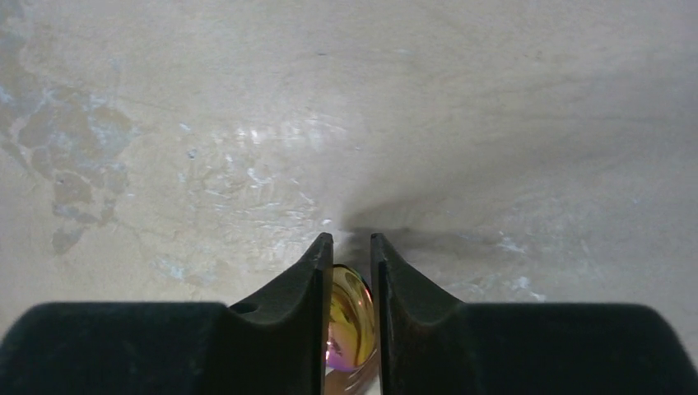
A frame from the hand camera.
**Question:** I want to know how far the spot at pixel (36, 181) is from the spot at pixel (543, 365).
Options: 0.044 metres | 0.080 metres | 0.145 metres | 0.265 metres
**Answer:** 0.265 metres

**Question:** So how far away from us is the spot at pixel (323, 67) in this picture?
Options: 0.138 metres | 0.087 metres
**Answer:** 0.138 metres

**Question:** So how far away from us is the spot at pixel (411, 154) in this picture?
Options: 0.097 metres | 0.067 metres | 0.140 metres | 0.046 metres
**Answer:** 0.140 metres

**Question:** Please determine whether the spot at pixel (543, 365) is closer to the camera than the spot at pixel (660, 210).
Options: Yes | No
**Answer:** Yes

**Question:** Of the spot at pixel (264, 64) and the spot at pixel (36, 181), is the latter farther from the camera?
Options: Yes | No
**Answer:** Yes

**Question:** I need to know if the spot at pixel (202, 155) is closer than 0.07 metres to the camera.
Options: Yes | No
**Answer:** No

**Question:** need distance the spot at pixel (660, 210) to the spot at pixel (264, 64)
Options: 0.156 metres | 0.099 metres
**Answer:** 0.156 metres

